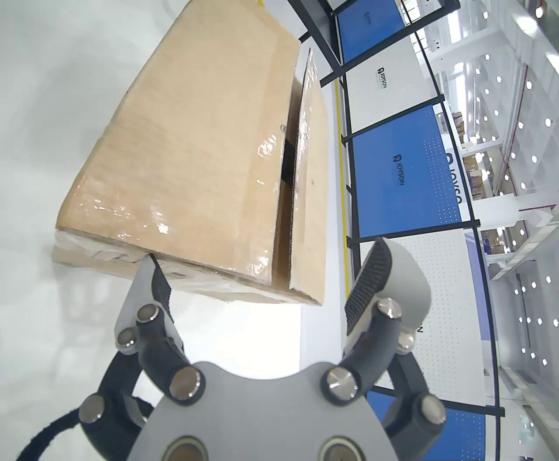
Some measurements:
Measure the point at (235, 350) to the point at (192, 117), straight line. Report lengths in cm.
Straight line: 34.7 centimeters.

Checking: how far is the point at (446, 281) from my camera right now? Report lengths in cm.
The point at (446, 281) sits about 179.6 centimeters away.

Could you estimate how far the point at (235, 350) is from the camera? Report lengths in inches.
About 14.0 inches.

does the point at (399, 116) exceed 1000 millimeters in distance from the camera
yes

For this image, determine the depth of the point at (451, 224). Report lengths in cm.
About 184.8 centimeters.

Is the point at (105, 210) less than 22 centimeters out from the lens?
yes

